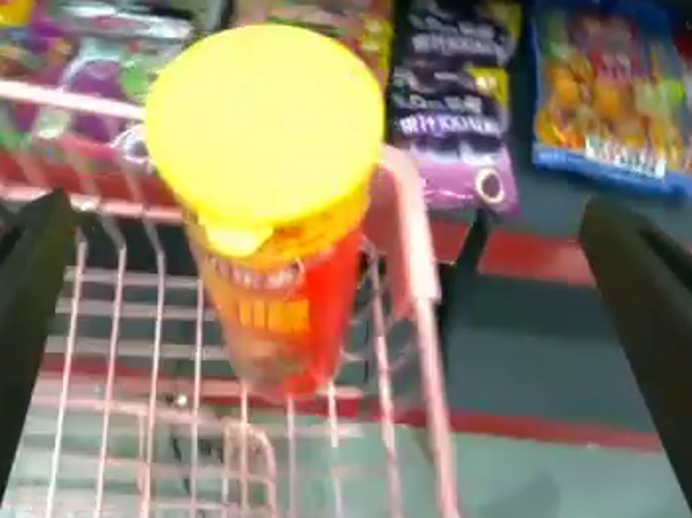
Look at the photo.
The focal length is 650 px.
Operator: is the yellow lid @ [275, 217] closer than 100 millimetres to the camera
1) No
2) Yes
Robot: 1
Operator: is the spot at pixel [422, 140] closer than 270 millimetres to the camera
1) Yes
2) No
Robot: 2
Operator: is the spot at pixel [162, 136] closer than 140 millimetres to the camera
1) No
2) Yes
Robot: 1
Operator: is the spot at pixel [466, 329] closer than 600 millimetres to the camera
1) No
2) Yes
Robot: 1
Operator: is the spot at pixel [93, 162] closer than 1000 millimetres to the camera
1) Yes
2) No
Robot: 1
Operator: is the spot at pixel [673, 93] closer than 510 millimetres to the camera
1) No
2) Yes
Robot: 1
